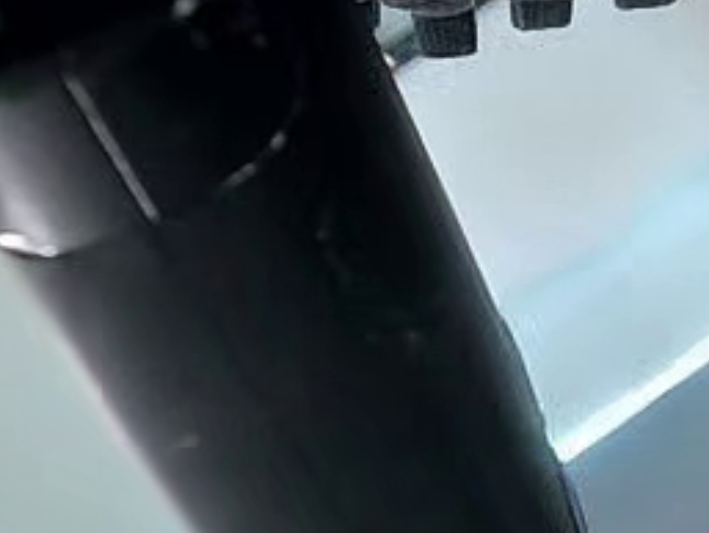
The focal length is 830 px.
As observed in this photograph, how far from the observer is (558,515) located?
78 millimetres

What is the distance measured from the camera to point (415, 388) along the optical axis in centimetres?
6.4

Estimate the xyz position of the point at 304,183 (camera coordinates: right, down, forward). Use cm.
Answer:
(-0.3, -0.6, 5.5)

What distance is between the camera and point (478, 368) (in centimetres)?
6.6

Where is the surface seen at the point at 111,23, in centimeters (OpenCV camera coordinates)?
(-1.4, -1.4, 5.0)

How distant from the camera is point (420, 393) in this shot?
6.4cm

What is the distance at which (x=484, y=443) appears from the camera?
68 mm

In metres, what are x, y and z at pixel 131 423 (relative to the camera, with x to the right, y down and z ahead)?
(-0.016, 0.011, 0.062)

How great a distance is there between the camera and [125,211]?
53 millimetres

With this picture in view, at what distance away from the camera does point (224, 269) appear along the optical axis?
5.6cm

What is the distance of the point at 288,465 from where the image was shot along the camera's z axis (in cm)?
6.4

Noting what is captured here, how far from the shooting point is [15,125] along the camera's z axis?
5.1 cm
